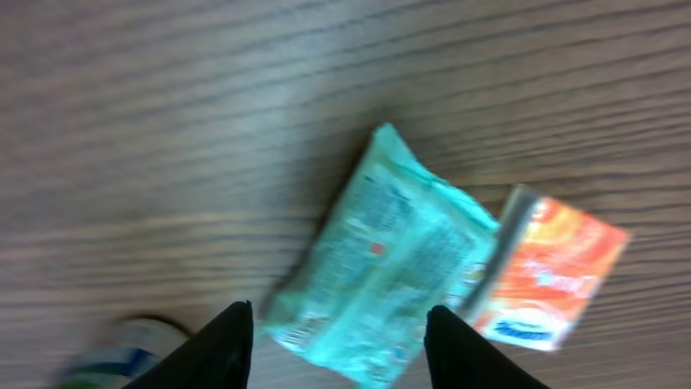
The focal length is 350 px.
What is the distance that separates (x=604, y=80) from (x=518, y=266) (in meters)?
0.10

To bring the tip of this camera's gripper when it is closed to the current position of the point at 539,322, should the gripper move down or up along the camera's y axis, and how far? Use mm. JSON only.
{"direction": "down", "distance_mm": 28}

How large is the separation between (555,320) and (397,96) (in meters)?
0.13

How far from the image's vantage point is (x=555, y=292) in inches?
6.50

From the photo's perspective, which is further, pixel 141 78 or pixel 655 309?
pixel 655 309

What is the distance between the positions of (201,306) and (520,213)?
0.568 feet

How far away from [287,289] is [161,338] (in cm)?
6.9

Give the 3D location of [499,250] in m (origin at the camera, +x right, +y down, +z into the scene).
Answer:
(0.077, 0.028, 0.170)

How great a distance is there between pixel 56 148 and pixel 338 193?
0.14 meters

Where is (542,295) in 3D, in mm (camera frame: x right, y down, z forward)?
(95, 49, 166)

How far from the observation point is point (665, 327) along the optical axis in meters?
0.21

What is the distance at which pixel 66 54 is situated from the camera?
0.518ft

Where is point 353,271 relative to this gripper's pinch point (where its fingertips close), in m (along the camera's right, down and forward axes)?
(0.005, 0.002, 0.069)

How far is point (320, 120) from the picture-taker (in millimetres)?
170

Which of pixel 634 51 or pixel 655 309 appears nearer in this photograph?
pixel 634 51

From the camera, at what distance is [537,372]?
0.21m

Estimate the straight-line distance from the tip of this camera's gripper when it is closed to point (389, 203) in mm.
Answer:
68

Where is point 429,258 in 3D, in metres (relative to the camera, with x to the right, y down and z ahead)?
(0.039, 0.029, 0.157)

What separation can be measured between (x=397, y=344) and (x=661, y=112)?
0.578 ft

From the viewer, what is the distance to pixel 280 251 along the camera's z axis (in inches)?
7.30

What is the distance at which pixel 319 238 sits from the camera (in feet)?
0.60

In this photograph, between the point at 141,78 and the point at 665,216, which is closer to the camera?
the point at 141,78

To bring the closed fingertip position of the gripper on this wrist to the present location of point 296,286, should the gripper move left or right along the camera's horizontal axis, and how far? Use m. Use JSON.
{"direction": "left", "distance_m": 0.024}

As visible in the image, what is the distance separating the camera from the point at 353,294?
16.7cm

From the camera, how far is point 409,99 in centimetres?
16.9
